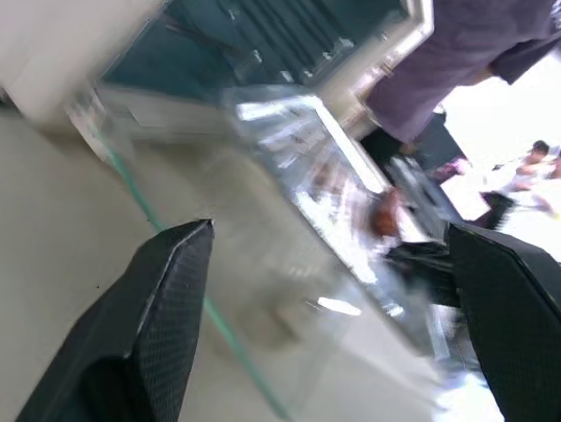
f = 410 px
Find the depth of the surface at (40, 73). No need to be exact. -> From the viewpoint of this photo, the surface at (40, 73) is 7 inches away.
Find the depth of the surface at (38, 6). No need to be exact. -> From the viewpoint of this photo, the surface at (38, 6) is 7 inches away.
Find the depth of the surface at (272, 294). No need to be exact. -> From the viewpoint of this photo, the surface at (272, 294) is 10 inches away.
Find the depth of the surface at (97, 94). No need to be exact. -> From the viewpoint of this photo, the surface at (97, 94) is 8 inches away.
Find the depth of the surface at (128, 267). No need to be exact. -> From the viewpoint of this photo, the surface at (128, 267) is 3 inches away.
